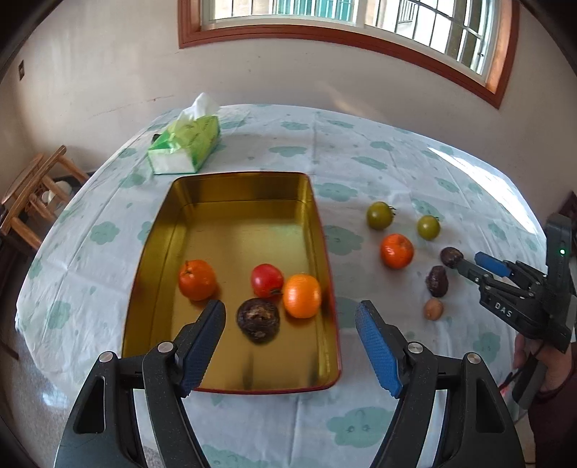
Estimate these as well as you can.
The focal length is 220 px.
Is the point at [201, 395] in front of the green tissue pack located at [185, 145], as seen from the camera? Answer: Yes
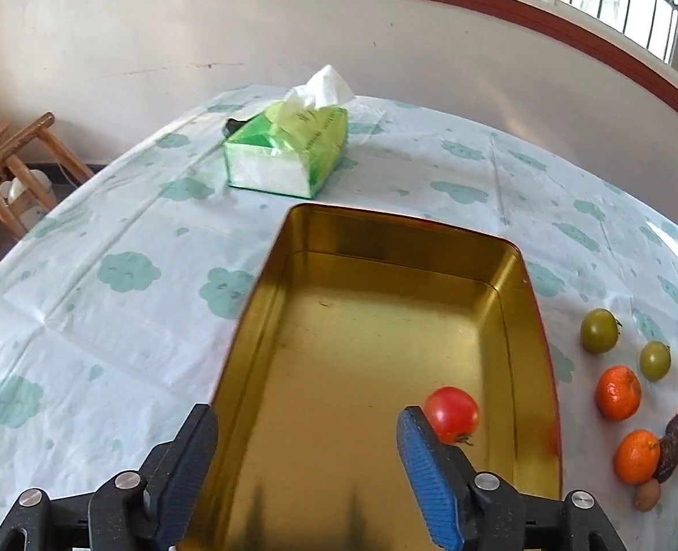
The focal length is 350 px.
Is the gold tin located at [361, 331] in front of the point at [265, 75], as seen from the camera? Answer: Yes
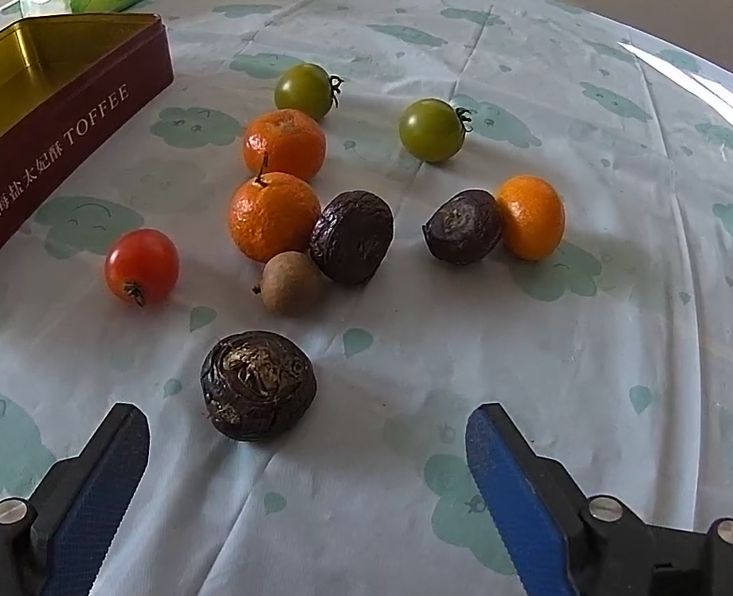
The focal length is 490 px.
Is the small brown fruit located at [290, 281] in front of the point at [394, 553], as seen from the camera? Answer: No
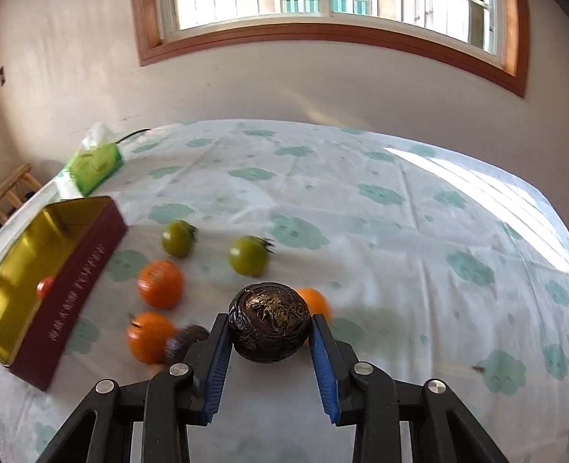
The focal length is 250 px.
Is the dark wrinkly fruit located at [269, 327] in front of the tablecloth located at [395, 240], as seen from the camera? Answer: Yes
